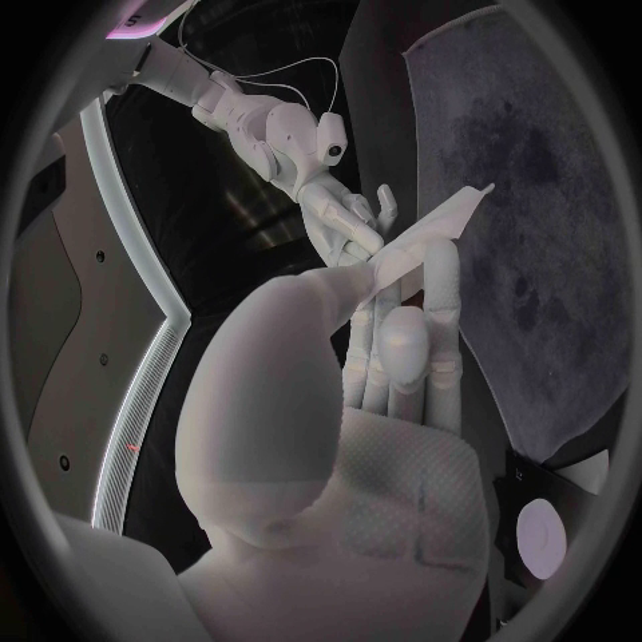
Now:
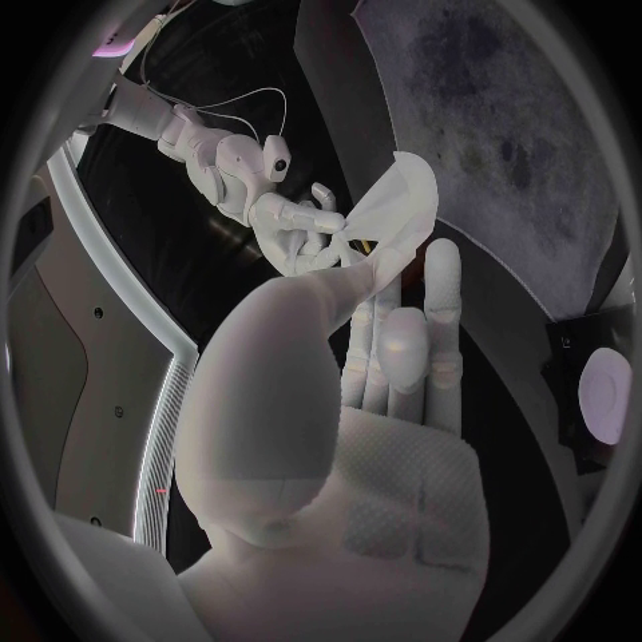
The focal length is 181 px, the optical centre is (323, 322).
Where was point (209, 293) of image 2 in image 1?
[212, 269]
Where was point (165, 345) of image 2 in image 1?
[159, 306]
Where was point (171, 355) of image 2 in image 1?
[164, 317]
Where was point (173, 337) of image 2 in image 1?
[169, 300]
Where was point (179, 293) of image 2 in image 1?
[183, 259]
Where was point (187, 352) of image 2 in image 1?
[180, 318]
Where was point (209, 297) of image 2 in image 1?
[211, 272]
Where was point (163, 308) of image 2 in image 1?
[165, 268]
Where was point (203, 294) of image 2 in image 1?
[206, 268]
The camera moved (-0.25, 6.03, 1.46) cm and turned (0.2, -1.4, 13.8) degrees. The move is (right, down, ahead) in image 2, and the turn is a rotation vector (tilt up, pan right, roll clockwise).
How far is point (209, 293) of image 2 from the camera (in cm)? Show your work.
Match in image 1: (212, 269)
Lens distortion: too large to triangulate
Depth by eye ≈ 118.0 cm
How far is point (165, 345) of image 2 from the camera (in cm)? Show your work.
Match in image 1: (159, 306)
Lens distortion: too large to triangulate
Depth by eye ≈ 111.0 cm
